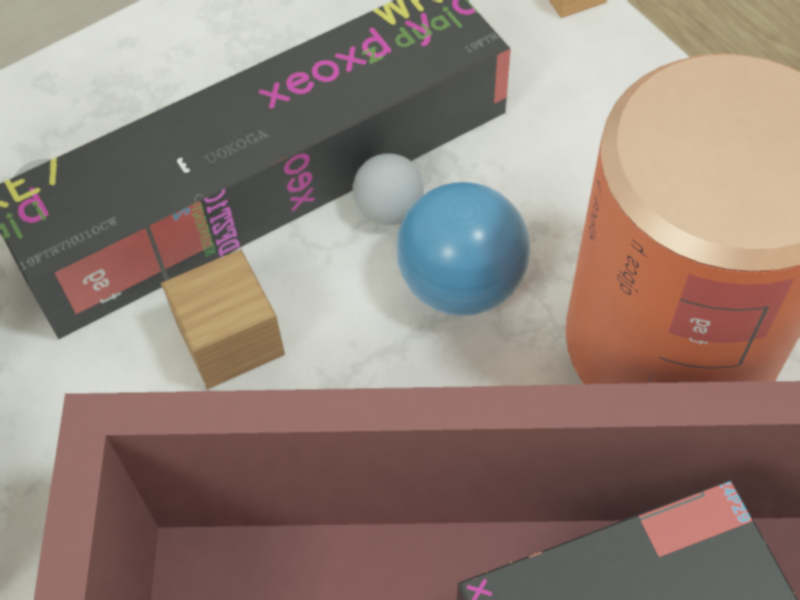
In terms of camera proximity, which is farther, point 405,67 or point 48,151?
point 48,151

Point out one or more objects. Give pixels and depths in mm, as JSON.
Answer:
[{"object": "ball", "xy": [387, 188], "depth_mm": 424}]

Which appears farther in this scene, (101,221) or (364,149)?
(364,149)

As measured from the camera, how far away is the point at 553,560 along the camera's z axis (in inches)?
12.04

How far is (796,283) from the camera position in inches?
12.47

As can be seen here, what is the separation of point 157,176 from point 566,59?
177 mm

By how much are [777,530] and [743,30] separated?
1.351 meters

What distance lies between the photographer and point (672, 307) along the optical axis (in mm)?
331

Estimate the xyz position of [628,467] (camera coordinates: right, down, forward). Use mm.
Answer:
(66, 48, 343)

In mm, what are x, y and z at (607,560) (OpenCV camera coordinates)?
(53, 67, 306)

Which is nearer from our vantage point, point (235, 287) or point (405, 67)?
point (235, 287)

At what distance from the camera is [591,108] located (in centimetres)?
47.1

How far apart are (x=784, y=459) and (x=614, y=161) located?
0.325ft

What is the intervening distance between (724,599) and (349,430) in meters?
0.105

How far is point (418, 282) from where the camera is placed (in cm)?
39.9

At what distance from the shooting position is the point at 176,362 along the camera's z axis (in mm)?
417

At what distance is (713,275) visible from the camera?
0.312 meters

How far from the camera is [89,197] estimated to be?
407 millimetres
